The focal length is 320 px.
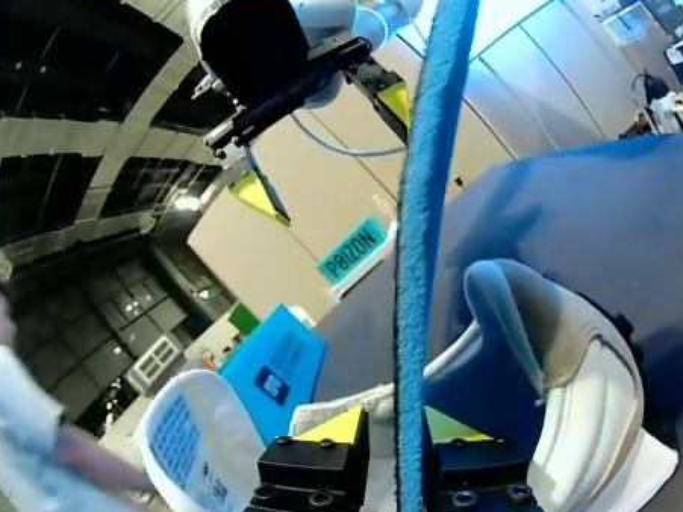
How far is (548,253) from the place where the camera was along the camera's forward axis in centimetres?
28.3

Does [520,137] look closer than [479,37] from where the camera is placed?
No

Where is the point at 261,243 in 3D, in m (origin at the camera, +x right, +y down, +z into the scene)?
(-0.637, -0.108, 2.484)

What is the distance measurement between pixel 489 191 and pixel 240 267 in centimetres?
226.0

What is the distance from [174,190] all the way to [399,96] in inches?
354.93

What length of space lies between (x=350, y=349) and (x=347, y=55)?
18.55 inches

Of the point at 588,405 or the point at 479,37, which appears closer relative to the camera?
the point at 588,405

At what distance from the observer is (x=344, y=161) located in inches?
84.50

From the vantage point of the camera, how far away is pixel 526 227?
1.214 ft

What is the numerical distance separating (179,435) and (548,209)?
0.442 metres

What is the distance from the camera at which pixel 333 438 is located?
0.086 meters

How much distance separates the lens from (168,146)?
677.1 centimetres

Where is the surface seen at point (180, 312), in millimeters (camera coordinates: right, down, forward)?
(-4344, 1387, 7724)

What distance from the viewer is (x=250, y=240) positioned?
8.208 feet

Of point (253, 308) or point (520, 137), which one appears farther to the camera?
point (253, 308)

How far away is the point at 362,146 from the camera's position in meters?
2.099

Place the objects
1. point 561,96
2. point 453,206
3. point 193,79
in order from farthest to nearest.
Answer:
point 193,79 → point 561,96 → point 453,206

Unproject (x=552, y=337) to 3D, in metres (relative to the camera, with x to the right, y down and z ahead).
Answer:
(0.061, 0.023, 0.077)

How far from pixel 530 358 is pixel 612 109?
9.104 ft

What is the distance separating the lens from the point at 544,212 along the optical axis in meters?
0.361

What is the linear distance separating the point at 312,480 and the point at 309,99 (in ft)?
0.839

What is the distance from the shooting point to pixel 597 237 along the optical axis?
22.9cm

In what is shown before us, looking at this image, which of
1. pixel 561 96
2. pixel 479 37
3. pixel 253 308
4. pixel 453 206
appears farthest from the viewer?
pixel 253 308
